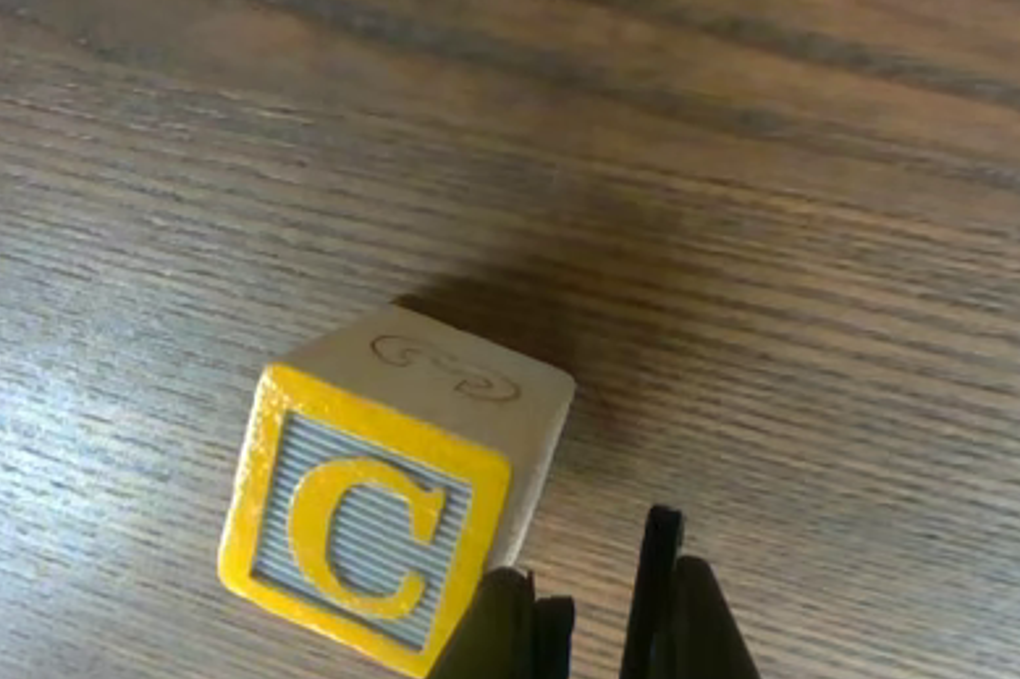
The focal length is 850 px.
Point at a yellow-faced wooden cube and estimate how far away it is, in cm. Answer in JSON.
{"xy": [407, 415], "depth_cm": 9.1}
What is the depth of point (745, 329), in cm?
10.7
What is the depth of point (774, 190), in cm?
10.2
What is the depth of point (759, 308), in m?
0.106
